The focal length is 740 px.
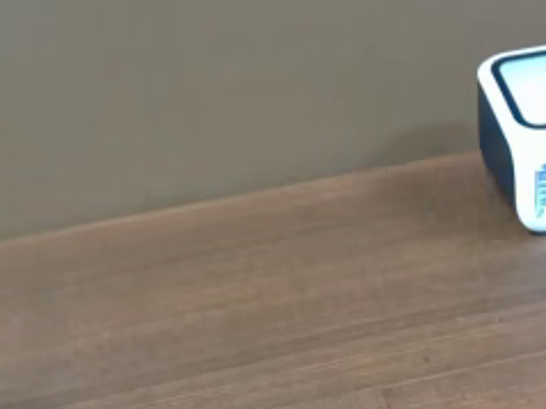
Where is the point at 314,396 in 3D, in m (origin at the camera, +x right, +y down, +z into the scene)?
(0.021, 0.100, 0.379)

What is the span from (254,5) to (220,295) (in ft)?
0.763

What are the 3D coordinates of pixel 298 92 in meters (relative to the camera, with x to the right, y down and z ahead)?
(0.018, -0.088, 0.613)

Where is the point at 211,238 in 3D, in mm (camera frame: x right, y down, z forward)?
(-48, 27, 562)

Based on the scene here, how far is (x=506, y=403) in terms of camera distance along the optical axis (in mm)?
356

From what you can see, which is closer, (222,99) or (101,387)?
(101,387)

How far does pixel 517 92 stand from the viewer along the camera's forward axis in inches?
20.57

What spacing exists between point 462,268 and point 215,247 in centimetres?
17.7

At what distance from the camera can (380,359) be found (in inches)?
15.77

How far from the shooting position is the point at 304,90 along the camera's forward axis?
613mm

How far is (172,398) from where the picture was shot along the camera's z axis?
392 millimetres

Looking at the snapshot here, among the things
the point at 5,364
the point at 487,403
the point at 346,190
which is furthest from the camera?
the point at 346,190

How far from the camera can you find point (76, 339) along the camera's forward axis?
46.0 cm

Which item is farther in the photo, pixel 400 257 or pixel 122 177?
pixel 122 177

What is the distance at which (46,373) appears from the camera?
42.9 centimetres

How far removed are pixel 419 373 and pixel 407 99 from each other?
11.81 inches

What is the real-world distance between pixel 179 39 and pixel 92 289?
8.10 inches

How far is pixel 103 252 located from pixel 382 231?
21.2 cm

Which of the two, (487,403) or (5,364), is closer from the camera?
(487,403)

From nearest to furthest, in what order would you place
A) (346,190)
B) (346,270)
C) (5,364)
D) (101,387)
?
(101,387) < (5,364) < (346,270) < (346,190)

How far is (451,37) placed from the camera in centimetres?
61.3

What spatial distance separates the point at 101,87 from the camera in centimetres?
59.2

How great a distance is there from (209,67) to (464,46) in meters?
0.203
